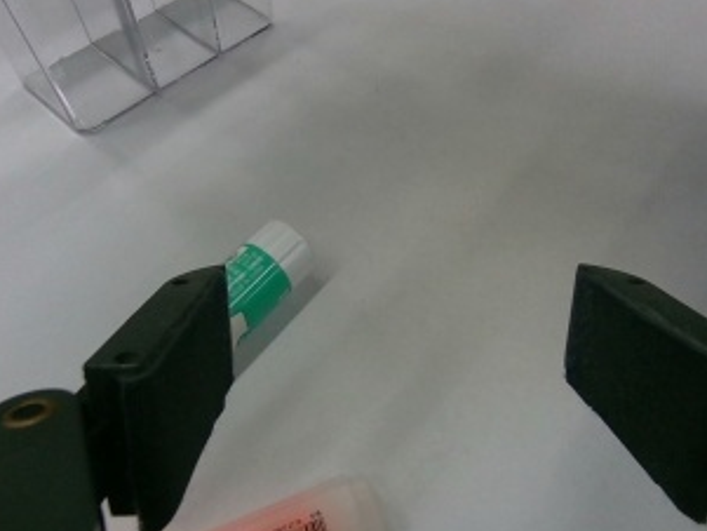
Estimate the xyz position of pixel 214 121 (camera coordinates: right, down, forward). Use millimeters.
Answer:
(-68, -71, 250)

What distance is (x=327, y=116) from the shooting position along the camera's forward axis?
25.5 centimetres

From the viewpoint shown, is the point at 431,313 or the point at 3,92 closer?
the point at 431,313

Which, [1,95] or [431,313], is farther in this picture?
[1,95]

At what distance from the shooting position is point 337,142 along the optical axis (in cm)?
24.6

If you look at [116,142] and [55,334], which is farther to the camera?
[116,142]

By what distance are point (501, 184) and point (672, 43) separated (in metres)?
0.17

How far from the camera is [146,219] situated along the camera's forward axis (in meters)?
0.22

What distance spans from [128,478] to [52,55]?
0.658ft

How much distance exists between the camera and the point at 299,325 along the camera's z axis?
0.20 m

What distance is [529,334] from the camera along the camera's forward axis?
0.20m

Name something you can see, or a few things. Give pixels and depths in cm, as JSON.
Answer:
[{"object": "orange label", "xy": [297, 518], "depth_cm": 14.7}, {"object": "green-and-white tube", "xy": [264, 273], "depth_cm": 17.9}]

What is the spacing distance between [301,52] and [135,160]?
11.0 cm

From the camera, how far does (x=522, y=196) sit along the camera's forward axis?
233 millimetres

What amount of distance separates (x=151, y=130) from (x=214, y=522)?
0.18 metres

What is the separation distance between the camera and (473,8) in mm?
311

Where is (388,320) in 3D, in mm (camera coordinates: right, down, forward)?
(14, 21, 197)

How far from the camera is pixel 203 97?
10.19 inches
